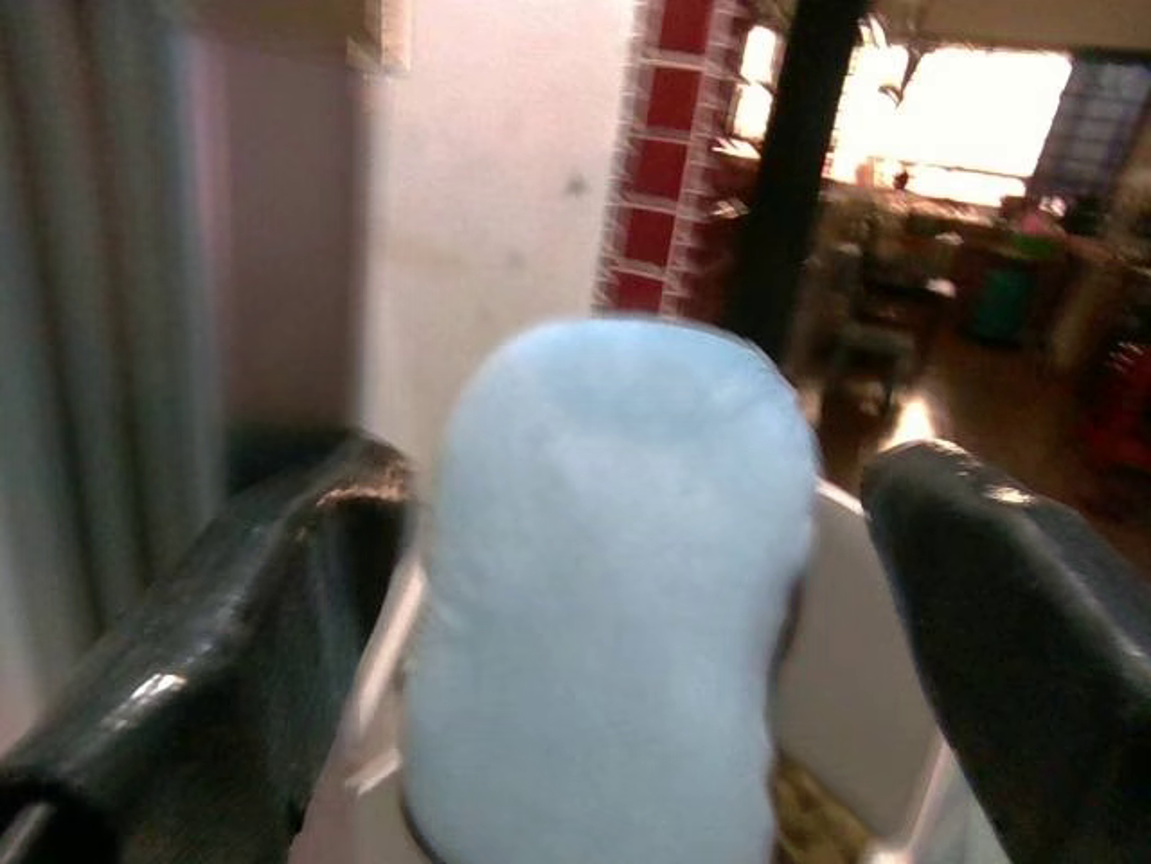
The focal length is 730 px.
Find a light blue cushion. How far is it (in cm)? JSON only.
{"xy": [612, 575], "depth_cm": 46.1}
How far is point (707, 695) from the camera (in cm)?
43.4
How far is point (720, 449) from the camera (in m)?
0.449
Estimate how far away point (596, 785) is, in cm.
45.4
